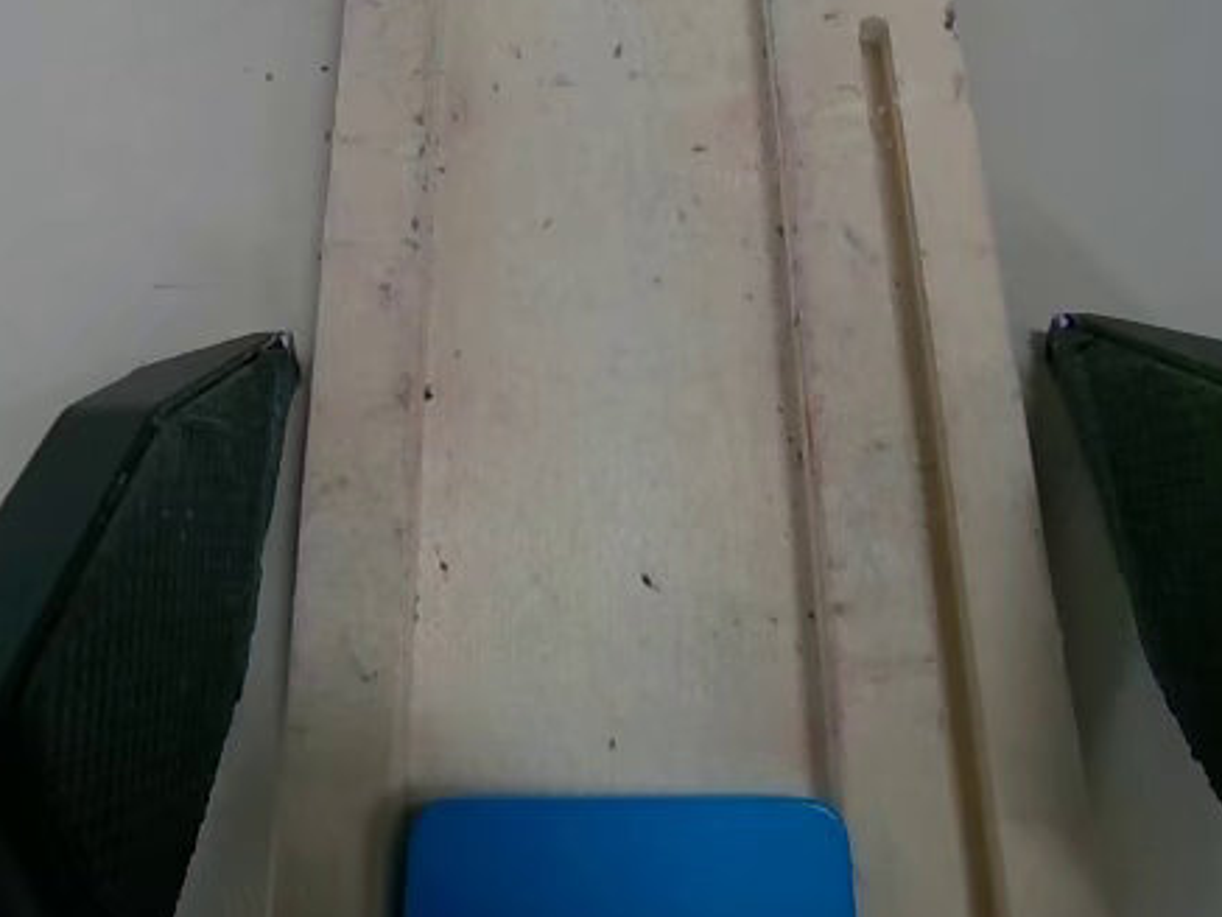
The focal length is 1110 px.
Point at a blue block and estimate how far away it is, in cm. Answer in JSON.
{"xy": [622, 887], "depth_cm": 7.5}
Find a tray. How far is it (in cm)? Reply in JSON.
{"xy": [611, 250], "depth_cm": 10.1}
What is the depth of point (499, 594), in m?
0.089
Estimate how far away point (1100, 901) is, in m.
0.079
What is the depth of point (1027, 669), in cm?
8.6
